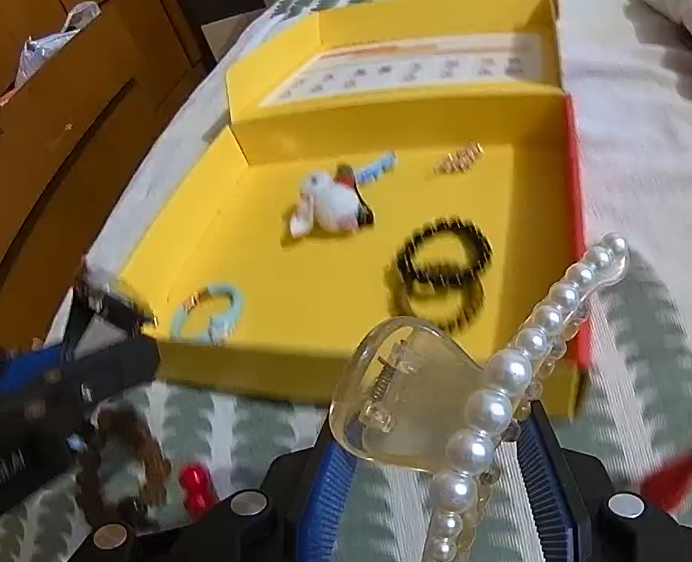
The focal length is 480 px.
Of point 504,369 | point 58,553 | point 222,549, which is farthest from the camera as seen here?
point 58,553

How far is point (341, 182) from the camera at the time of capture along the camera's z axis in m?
0.367

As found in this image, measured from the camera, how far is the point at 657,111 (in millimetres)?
362

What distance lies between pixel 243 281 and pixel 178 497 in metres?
0.171

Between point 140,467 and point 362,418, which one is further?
point 140,467

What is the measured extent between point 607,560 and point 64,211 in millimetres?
1240

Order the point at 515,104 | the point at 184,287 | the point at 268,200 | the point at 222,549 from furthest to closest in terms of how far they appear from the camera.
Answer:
the point at 268,200, the point at 184,287, the point at 515,104, the point at 222,549

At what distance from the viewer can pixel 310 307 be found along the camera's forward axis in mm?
333

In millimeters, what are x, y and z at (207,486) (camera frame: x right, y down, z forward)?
(-94, 129, 282)

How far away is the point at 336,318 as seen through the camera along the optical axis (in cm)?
31.9

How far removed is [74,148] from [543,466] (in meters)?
1.237

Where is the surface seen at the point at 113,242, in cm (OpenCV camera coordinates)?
(-26.8, -4.5, 50.3)

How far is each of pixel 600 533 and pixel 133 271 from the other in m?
0.373

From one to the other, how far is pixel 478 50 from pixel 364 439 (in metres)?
0.472

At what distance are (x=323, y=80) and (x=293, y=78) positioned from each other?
0.054m

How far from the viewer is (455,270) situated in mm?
300

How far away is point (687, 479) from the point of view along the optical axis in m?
0.153

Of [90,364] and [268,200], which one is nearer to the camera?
[90,364]

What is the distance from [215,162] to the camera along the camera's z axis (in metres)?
0.452

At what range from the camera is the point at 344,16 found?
598 mm

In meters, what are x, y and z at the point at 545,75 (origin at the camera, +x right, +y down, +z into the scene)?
(0.168, -0.184, 0.369)

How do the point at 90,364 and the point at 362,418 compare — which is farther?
the point at 90,364

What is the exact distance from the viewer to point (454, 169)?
1.259ft
